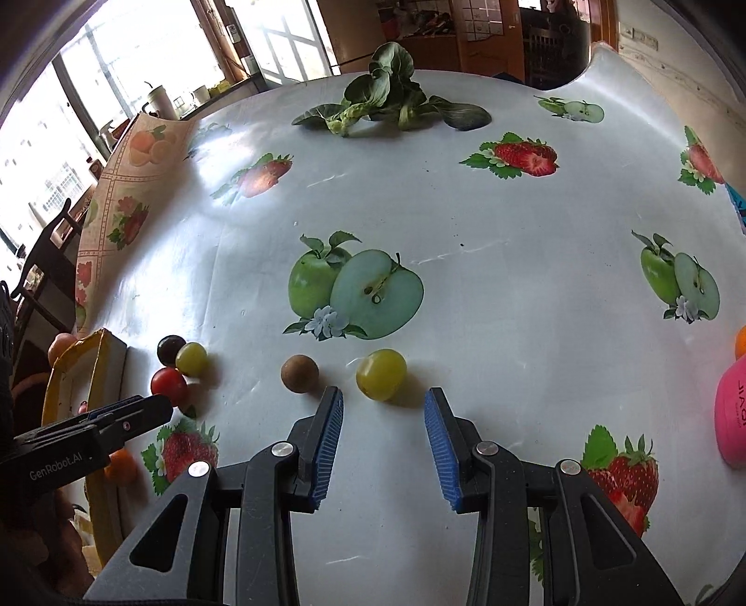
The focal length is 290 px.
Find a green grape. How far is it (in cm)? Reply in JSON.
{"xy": [381, 374], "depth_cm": 13.6}
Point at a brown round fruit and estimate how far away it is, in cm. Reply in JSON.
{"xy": [300, 373], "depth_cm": 14.7}
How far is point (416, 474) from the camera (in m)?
0.122
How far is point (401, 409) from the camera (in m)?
0.142
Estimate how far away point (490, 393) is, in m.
0.133
